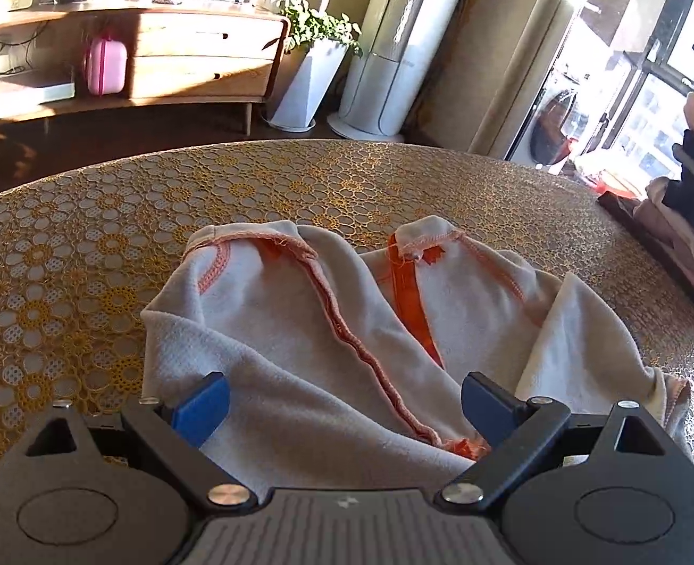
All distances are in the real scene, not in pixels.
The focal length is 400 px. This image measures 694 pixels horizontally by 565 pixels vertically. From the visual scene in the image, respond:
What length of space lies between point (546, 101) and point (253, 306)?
6.131ft

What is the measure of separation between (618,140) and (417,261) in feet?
9.43

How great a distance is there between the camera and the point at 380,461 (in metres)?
0.14

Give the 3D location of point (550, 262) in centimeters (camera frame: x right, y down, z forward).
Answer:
(19.4, -1.9, 34.5)

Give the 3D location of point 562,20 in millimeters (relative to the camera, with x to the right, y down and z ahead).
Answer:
(863, -1043, 1163)

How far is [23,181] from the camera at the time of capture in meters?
0.87

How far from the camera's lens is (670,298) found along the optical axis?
16.21 inches

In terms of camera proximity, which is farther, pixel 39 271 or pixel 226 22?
pixel 226 22

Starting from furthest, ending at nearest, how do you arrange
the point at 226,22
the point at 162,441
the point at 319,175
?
the point at 226,22 > the point at 319,175 > the point at 162,441

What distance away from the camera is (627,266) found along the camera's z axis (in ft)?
1.39

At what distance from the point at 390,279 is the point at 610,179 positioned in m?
2.71

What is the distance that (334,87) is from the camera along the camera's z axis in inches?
65.10

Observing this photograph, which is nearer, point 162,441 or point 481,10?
point 162,441

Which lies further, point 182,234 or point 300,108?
point 300,108

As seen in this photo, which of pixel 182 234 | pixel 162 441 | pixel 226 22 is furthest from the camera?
pixel 226 22

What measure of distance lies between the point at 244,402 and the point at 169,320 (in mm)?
42

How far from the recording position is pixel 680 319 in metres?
0.38

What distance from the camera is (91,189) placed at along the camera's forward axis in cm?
22.9

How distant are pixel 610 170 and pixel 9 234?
9.948 feet

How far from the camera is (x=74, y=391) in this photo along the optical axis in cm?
13.7

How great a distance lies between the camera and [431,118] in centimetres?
171.8

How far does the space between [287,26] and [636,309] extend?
131.6cm

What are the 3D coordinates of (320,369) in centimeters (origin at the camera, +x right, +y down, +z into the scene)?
(-1.1, 3.8, 17.2)
